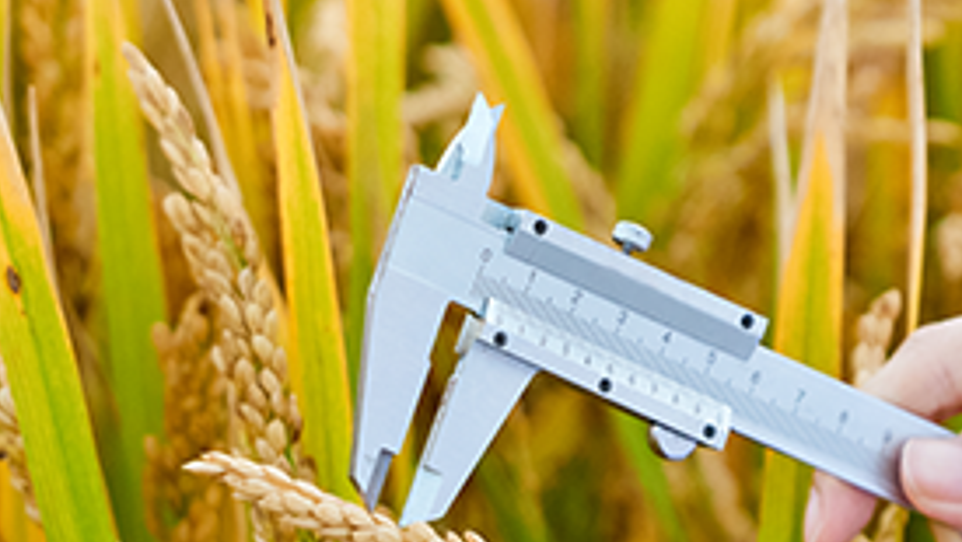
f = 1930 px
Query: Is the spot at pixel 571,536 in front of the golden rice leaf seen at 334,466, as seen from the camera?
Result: Nope.
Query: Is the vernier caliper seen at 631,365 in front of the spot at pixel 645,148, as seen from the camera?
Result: Yep.
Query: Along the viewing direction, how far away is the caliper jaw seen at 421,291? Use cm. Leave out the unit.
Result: 39.5
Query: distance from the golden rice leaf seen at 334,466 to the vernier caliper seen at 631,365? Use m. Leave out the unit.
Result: 0.068
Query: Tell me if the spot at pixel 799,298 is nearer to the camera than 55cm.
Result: Yep.
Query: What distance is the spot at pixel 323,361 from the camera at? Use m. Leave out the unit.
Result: 0.392
